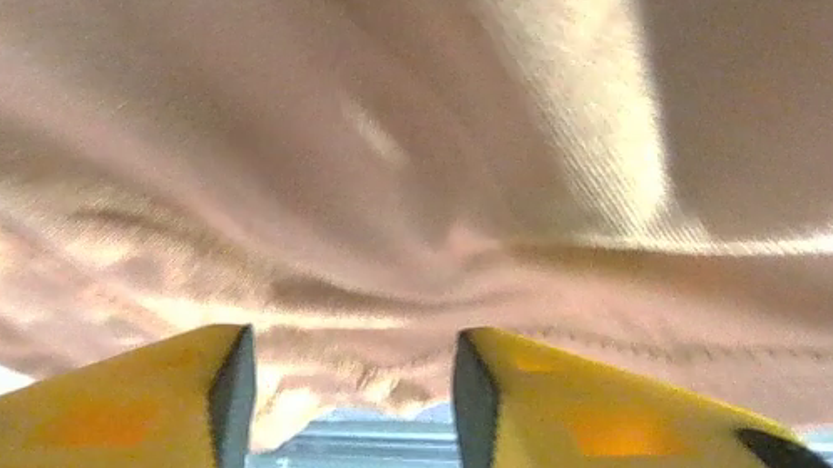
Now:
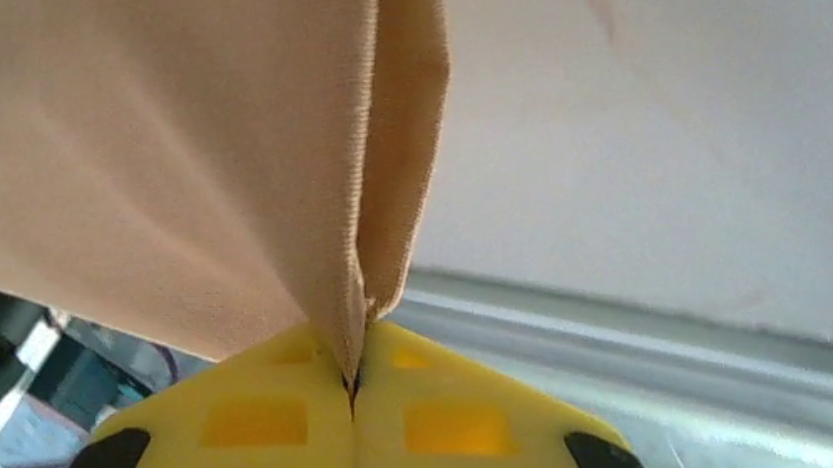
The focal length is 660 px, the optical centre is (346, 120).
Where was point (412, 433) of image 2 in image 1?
on the gripper
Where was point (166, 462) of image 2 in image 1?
on the gripper
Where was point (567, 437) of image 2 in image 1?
on the gripper
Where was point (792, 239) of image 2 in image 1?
out of view
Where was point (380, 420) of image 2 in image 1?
on the gripper
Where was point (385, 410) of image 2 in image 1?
on the gripper
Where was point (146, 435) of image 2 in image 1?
on the gripper
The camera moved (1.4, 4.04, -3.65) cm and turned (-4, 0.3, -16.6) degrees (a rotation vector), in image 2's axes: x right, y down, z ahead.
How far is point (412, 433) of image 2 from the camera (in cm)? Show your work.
Same point in image 1: it moves with the camera, so can't triangulate
Estimated depth ~ 6.9 cm
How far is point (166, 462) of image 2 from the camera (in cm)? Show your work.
Same point in image 1: it moves with the camera, so can't triangulate
Estimated depth ~ 5.8 cm
